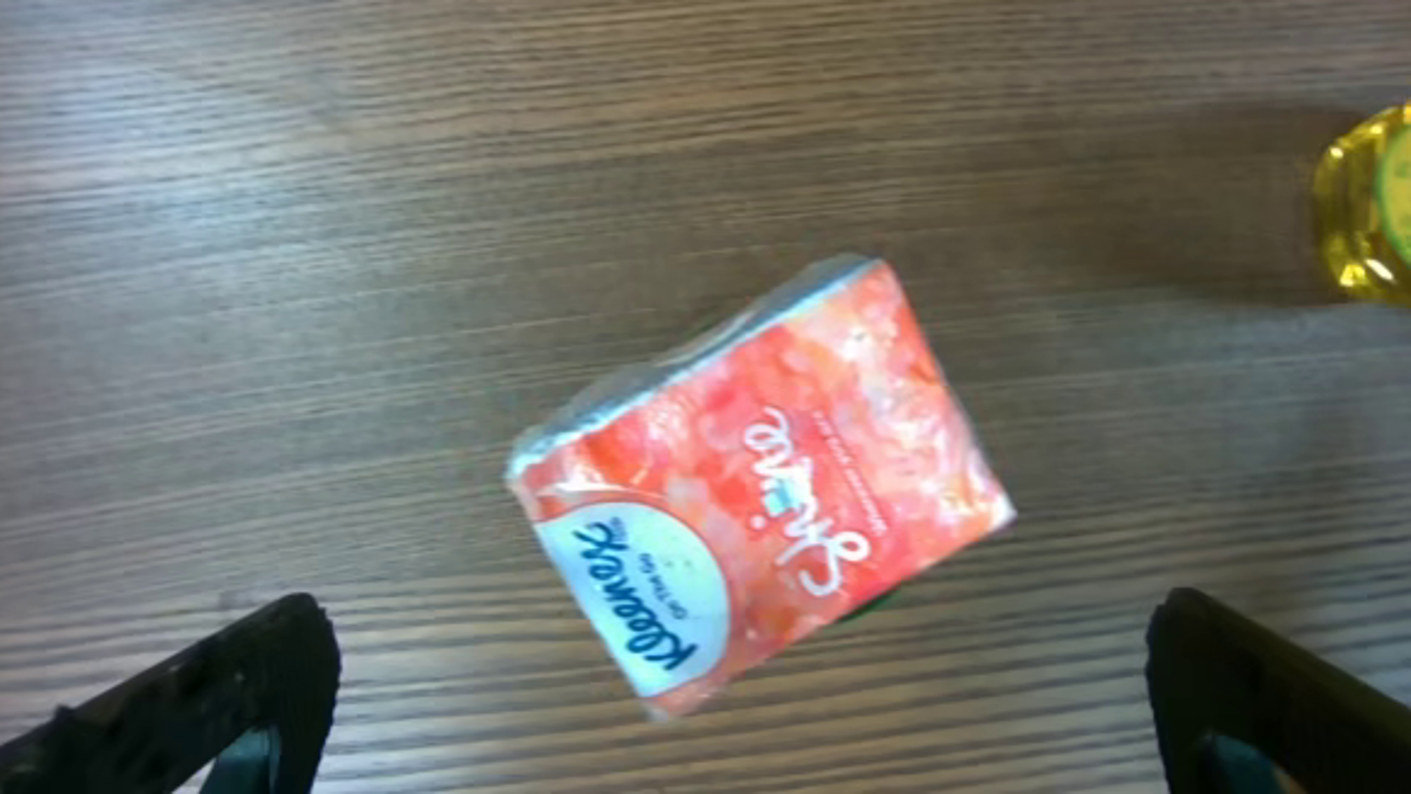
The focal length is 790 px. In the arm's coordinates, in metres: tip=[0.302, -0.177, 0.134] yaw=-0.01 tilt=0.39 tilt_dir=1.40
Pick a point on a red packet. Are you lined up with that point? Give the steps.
Red packet: at (754, 479)
Spot straight below the gripper: (727, 553)
Error right in the picture ≈ 0.004 m
Error up in the picture ≈ 0.012 m
Picture right, in the arm's axes = (cos(yaw), sin(yaw)) = (cos(-0.01), sin(-0.01)) = (1.000, -0.010)
Picture up, in the arm's axes = (-sin(yaw), cos(yaw)) = (0.010, 1.000)
Move = error right × picture right + error up × picture up = 0.004 × (1.000, -0.010) + 0.012 × (0.010, 1.000) = (0.004, 0.012) m
Goal = tip + move = (0.302, -0.177) + (0.004, 0.012) = (0.306, -0.165) m
Distance to move = √(0.004² + 0.012²) = 0.013 m
Lined up (within 0.02 m)? 0.013 < 0.02, so yes
